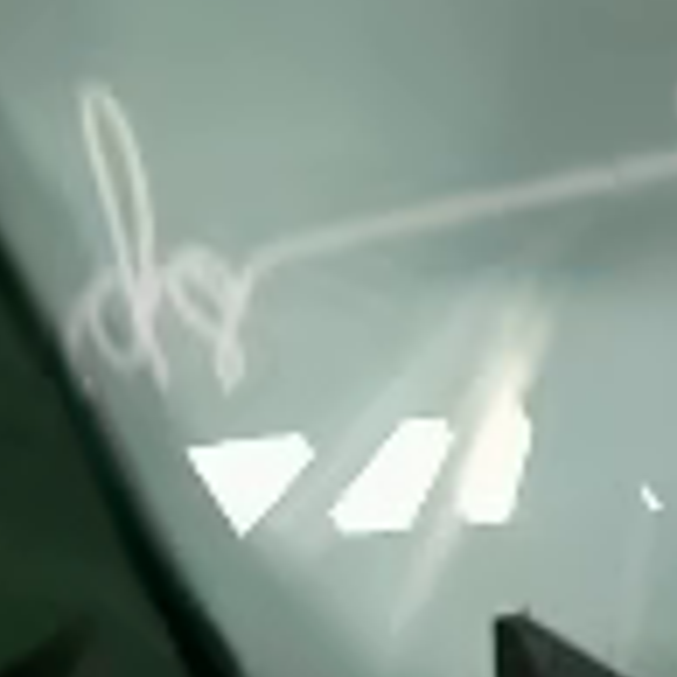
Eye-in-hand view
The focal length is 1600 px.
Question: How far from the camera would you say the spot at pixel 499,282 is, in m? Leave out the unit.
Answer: 0.201

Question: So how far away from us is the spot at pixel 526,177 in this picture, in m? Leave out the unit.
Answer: 0.190

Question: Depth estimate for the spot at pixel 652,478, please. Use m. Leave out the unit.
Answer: 0.208

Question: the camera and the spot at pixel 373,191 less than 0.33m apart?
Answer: Yes

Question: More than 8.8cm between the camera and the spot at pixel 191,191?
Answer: Yes

